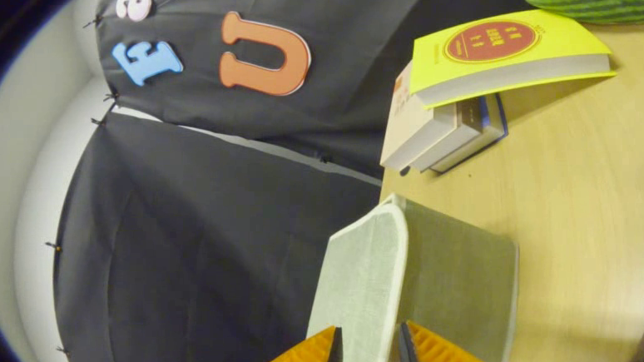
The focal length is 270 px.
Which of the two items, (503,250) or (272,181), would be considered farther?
(272,181)

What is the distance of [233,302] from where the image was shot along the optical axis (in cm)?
97.7

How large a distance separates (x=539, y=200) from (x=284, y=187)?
0.962 metres

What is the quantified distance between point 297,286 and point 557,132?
1.049 meters

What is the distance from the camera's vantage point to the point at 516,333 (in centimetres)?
17.6

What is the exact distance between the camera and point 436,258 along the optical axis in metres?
0.190

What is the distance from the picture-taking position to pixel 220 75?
0.802 metres

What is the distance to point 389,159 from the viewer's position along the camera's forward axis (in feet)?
1.428

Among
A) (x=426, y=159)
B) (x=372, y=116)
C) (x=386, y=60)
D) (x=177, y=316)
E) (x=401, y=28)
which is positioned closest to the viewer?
(x=426, y=159)

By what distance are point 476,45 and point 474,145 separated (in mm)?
174

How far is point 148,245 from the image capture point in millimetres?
992

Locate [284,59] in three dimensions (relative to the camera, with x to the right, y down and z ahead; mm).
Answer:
(-117, -396, 681)

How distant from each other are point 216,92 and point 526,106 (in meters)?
0.940

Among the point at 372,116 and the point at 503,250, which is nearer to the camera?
the point at 503,250

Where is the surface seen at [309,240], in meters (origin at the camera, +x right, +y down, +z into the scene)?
(-0.056, 0.275, 1.061)

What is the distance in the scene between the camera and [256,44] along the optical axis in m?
0.652

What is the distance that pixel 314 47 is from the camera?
61.9 centimetres

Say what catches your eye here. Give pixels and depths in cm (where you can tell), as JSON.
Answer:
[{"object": "yellow book", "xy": [502, 53], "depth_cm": 22.8}, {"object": "black booth cloth", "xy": [198, 245], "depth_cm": 102.8}, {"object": "wooden table", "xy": [597, 186]}]
